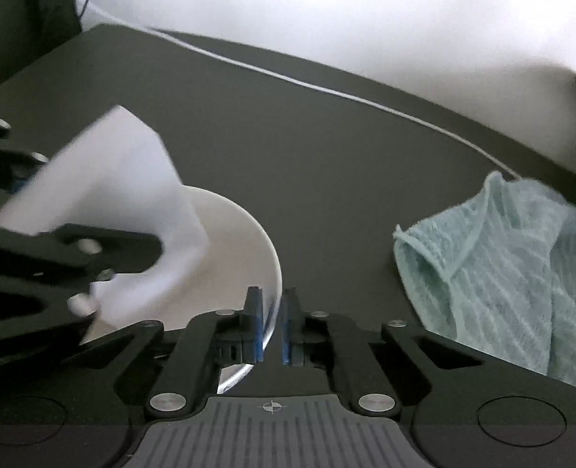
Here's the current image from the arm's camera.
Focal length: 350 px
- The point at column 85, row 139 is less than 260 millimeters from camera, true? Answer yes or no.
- Yes.
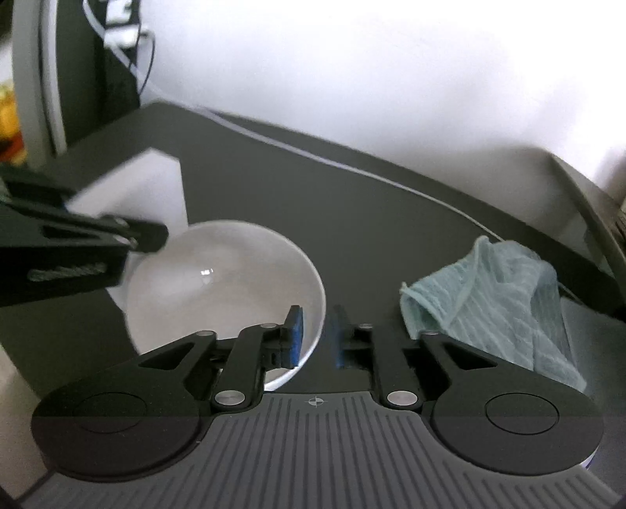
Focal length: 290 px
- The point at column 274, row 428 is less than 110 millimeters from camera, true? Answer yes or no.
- Yes.
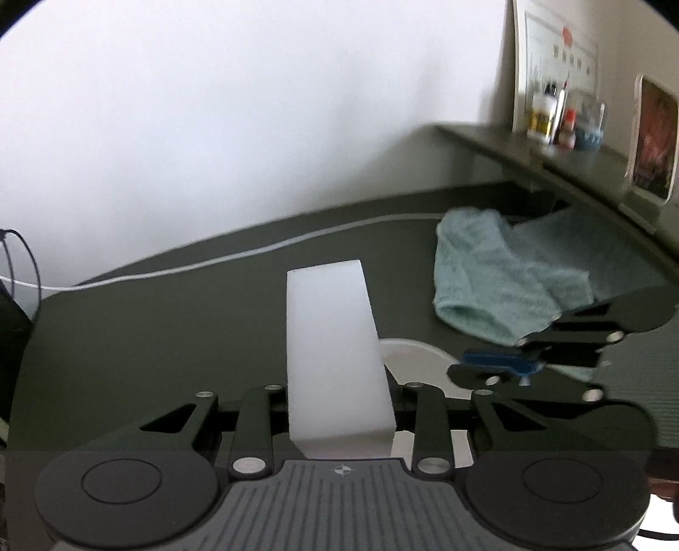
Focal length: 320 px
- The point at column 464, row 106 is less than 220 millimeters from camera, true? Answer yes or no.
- No.
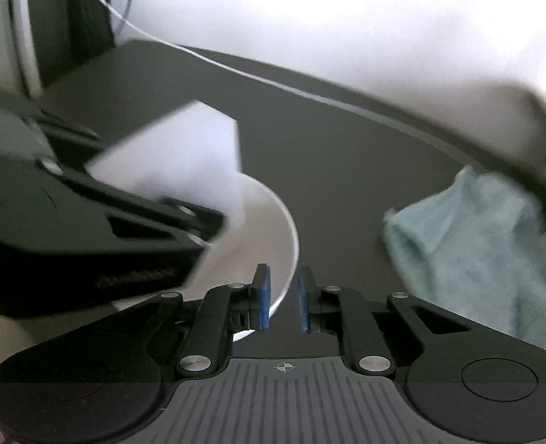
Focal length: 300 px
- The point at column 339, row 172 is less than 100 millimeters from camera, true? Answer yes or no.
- No.
